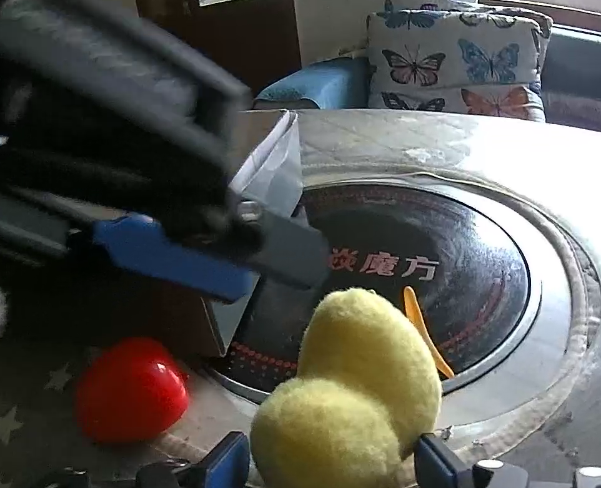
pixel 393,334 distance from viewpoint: 15 cm.
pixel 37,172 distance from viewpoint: 8 cm.
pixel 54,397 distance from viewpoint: 22 cm.
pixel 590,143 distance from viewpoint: 45 cm.
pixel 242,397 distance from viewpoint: 21 cm.
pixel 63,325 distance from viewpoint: 24 cm.
